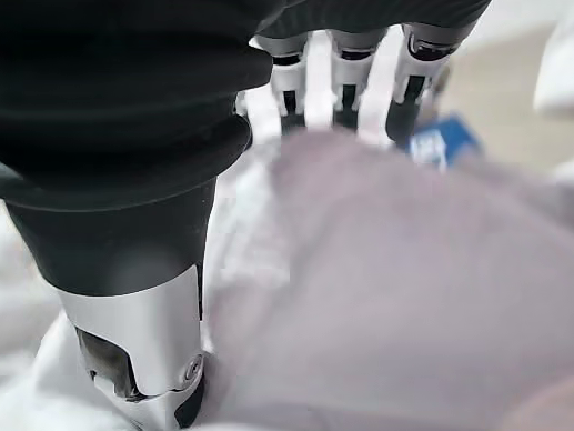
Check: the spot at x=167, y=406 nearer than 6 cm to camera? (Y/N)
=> N.
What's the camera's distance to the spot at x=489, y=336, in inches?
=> Somewhere near 4.1 in.
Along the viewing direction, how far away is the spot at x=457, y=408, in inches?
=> Roughly 3.8 in.
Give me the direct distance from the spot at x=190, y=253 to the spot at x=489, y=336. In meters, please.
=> 0.094 m
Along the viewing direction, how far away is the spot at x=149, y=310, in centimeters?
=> I'd say 6.6 cm.
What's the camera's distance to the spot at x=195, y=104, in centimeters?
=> Depth: 5.2 cm.
